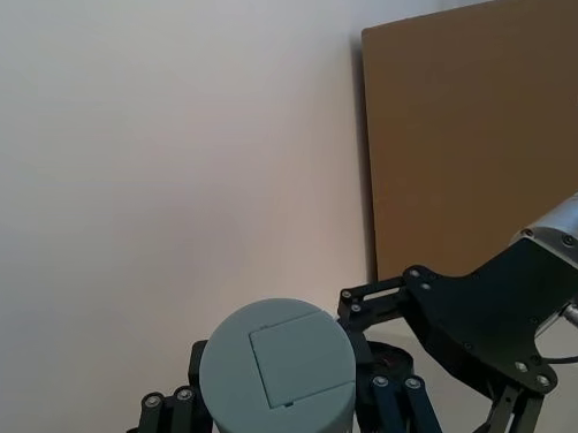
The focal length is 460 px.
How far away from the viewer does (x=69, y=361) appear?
36.1 centimetres

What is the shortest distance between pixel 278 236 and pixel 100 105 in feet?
1.087

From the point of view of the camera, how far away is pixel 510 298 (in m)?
0.260

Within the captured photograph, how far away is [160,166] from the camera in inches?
17.72

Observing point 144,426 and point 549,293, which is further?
point 549,293

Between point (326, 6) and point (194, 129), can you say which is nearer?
point (194, 129)

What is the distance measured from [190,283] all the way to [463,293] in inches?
12.21

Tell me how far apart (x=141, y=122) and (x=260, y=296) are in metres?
0.293

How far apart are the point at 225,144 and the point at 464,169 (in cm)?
47.4

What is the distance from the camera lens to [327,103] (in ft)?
2.557

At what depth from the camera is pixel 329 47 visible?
0.779 metres

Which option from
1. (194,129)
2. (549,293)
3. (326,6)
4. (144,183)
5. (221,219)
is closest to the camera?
(549,293)

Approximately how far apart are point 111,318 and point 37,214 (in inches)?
4.60

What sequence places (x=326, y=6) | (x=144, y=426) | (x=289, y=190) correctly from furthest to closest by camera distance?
1. (x=326, y=6)
2. (x=289, y=190)
3. (x=144, y=426)

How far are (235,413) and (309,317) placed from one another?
4.1cm

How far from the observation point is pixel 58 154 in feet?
1.153

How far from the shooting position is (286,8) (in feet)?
2.122

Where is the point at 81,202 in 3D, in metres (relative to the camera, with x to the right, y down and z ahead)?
(-0.175, -0.012, 0.370)

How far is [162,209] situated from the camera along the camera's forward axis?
454 millimetres

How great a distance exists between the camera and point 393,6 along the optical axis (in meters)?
1.079

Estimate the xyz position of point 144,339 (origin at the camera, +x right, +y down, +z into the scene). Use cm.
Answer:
(-14.0, 11.9, 43.4)

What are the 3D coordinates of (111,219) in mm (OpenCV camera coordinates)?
(-160, 3, 398)
